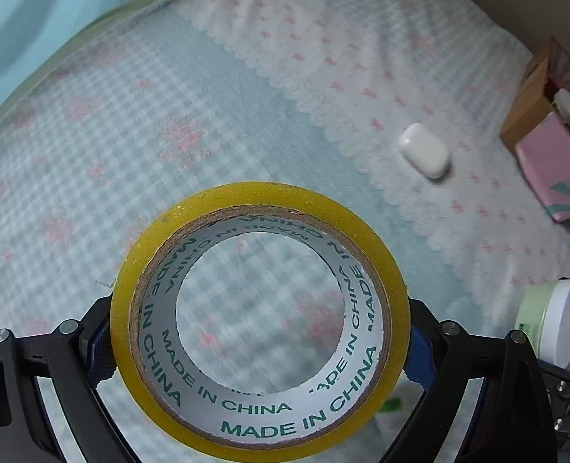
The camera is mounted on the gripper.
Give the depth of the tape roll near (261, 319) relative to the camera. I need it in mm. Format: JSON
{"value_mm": 217}
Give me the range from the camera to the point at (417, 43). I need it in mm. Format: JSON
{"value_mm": 296}
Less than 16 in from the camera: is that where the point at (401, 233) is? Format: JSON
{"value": true}
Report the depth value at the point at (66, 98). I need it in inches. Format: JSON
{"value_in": 9.6}
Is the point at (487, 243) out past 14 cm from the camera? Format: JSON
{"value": true}
